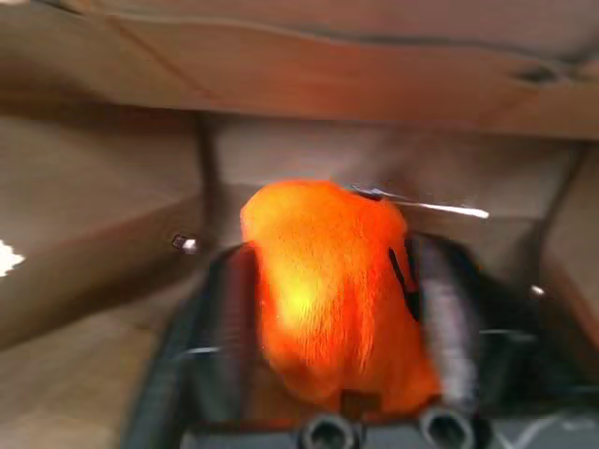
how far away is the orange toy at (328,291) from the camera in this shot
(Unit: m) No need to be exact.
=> I'd say 0.09 metres.
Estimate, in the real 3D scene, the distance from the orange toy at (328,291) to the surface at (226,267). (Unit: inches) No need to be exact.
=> Approximately 1 inch.
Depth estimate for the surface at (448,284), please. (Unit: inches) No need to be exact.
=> Roughly 3 inches.
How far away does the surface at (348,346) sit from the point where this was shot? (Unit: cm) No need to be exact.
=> Maybe 9 centimetres.
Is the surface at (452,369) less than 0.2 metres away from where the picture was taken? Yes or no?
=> Yes.
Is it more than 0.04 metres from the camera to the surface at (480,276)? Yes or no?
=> Yes.
